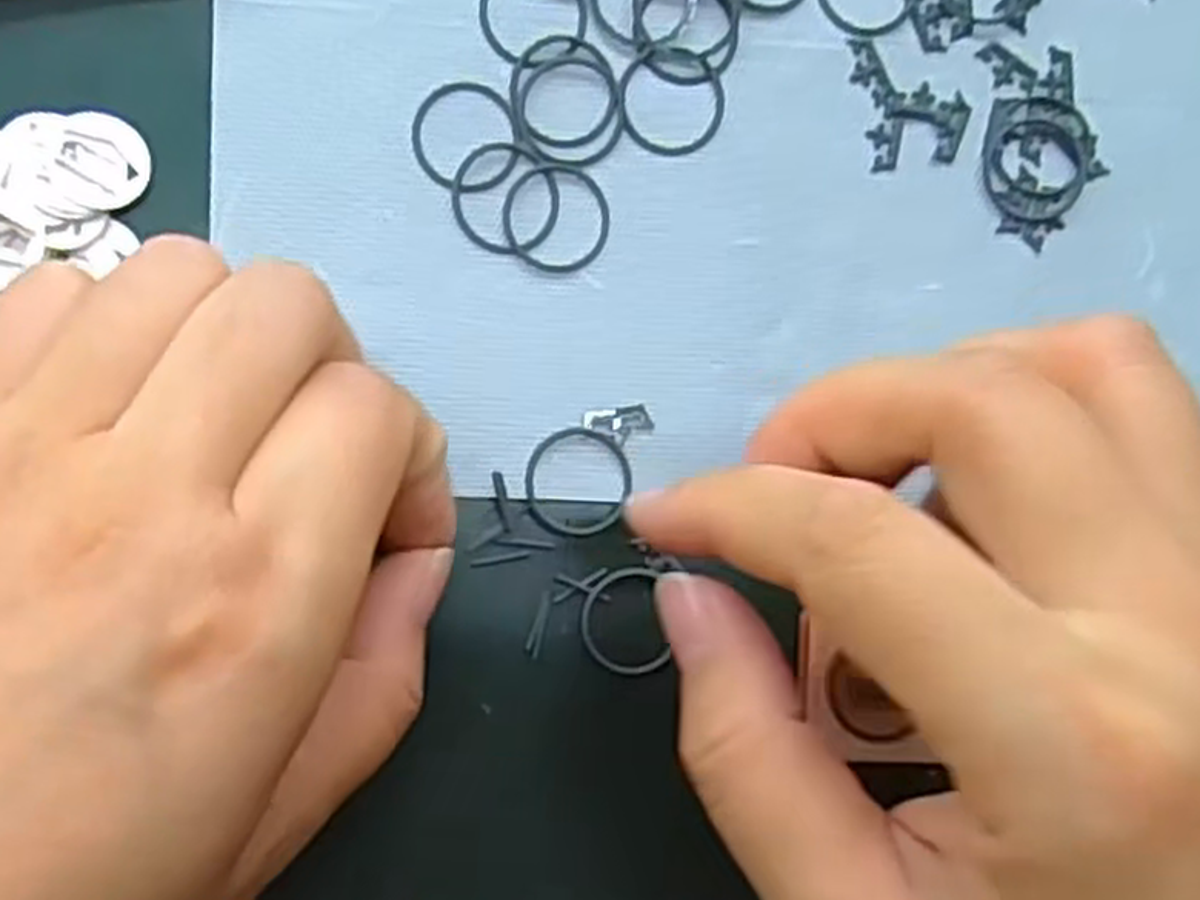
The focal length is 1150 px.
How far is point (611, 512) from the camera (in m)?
0.215
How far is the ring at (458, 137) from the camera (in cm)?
21.6
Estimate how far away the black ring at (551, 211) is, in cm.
21.8
